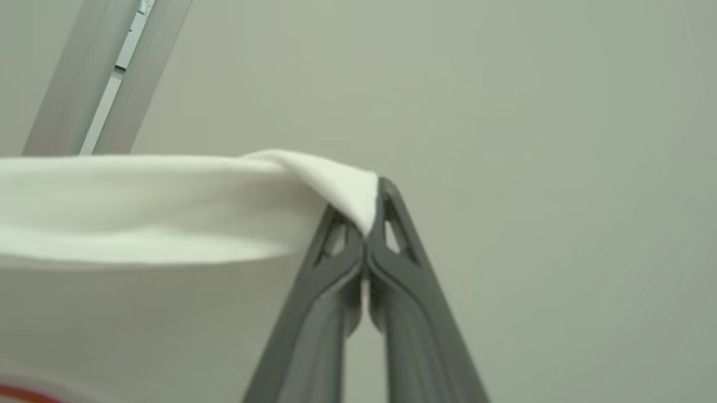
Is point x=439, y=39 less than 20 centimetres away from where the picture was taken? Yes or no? No
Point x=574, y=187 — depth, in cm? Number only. 43.1
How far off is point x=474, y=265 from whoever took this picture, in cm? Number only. 43.5
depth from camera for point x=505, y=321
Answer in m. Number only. 0.443
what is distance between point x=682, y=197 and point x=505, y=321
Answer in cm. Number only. 19.7
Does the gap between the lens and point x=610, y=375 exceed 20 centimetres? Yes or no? Yes
